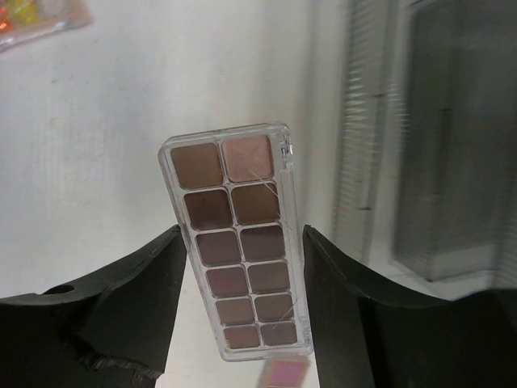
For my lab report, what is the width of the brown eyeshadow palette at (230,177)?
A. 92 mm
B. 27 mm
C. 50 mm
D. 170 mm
C
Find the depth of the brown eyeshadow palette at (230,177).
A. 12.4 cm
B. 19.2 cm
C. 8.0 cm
A
